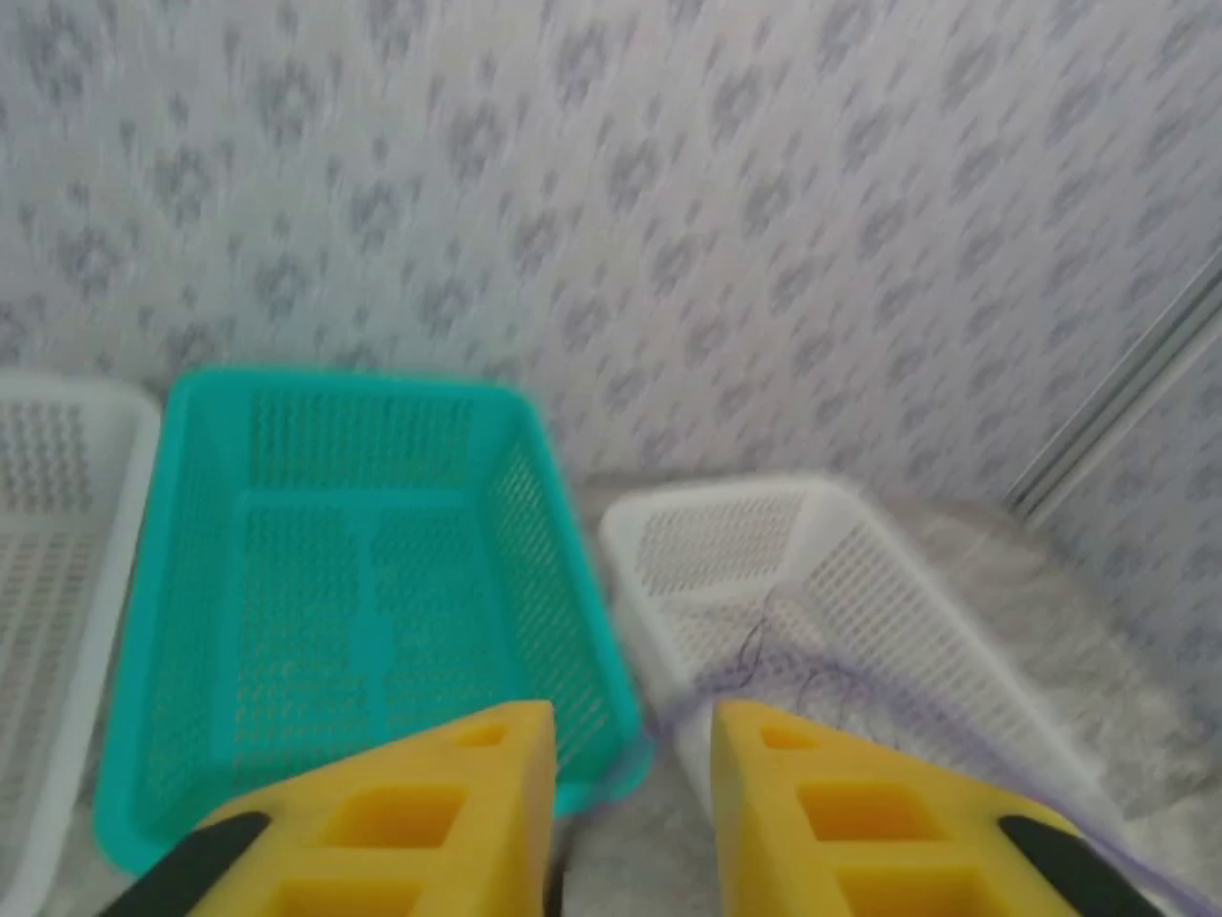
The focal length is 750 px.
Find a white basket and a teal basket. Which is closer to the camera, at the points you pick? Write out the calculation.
White basket: pixel (79, 440), depth ≈ 49.7 cm
Teal basket: pixel (363, 568), depth ≈ 57.1 cm
Comparison: 49.7 < 57.1
Answer: white basket
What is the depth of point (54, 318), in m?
0.51
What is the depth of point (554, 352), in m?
0.64
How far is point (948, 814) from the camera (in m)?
0.06
